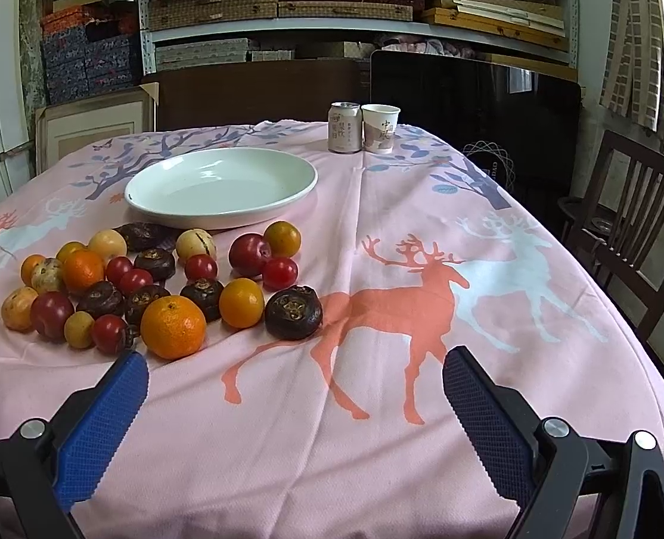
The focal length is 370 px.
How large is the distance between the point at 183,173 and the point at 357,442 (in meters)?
0.478

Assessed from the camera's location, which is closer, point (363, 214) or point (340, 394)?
point (340, 394)

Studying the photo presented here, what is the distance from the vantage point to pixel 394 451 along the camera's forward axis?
0.182 metres

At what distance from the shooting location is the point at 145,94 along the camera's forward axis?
122.4 centimetres

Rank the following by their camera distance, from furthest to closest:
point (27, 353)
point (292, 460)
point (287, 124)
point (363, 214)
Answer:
point (287, 124) → point (363, 214) → point (27, 353) → point (292, 460)

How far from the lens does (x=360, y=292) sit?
31.2 cm

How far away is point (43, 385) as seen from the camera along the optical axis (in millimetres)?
179

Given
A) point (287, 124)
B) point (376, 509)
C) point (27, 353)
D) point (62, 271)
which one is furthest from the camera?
point (287, 124)

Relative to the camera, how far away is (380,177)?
547 millimetres

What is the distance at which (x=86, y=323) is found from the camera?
23.5cm

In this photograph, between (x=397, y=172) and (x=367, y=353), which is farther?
(x=397, y=172)

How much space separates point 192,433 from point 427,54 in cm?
141.7

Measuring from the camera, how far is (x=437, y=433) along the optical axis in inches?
7.56

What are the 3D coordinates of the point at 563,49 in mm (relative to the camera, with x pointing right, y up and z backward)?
(1081, 959, -1189)

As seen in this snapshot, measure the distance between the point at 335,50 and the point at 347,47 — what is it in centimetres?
5.4

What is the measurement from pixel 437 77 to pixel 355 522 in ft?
4.679

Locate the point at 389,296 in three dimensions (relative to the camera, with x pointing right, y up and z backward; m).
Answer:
(0.048, -0.022, -0.300)

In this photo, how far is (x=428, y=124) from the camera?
1.313 metres

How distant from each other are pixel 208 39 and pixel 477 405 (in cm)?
160.7

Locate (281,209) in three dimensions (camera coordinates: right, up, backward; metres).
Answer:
(-0.056, 0.067, -0.403)

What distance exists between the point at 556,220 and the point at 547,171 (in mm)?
243

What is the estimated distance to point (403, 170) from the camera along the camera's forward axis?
0.572 m

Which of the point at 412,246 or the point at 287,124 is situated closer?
the point at 412,246
